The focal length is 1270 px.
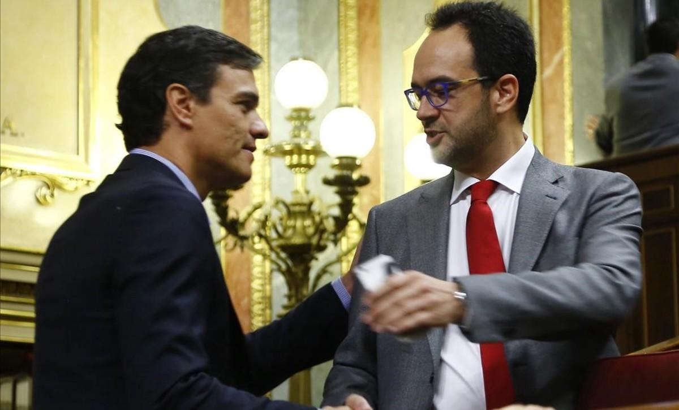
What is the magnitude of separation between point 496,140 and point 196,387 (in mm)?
977

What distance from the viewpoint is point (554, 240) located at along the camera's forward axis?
2.71 metres

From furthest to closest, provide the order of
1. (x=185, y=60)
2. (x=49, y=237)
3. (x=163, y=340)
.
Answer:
(x=49, y=237) > (x=185, y=60) > (x=163, y=340)

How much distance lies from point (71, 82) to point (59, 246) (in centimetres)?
370

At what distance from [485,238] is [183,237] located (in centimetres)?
67

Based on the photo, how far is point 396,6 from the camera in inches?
278

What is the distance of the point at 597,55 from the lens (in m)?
7.18

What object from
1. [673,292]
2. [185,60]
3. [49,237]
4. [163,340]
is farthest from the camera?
[49,237]

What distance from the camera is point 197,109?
9.23 ft

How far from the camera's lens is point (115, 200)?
2570 mm

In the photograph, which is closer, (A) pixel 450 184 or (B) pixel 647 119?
(A) pixel 450 184

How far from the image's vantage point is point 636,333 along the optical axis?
5.07 meters

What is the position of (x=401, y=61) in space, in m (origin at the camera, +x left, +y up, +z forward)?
(-0.34, 0.79, 6.98)

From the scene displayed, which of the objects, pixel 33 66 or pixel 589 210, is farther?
pixel 33 66

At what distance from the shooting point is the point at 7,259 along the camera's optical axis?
5.77m

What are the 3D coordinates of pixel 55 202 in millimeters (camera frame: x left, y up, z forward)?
(1346, 11, 6023)

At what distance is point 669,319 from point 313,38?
2.97 m

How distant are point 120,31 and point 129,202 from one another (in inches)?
158

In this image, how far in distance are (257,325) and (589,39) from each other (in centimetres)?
245

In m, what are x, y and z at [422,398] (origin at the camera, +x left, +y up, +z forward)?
(-0.18, -0.41, 2.69)

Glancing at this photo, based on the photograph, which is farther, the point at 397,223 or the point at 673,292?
the point at 673,292

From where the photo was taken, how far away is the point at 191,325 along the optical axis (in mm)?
2430

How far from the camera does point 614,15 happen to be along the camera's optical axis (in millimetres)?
7297
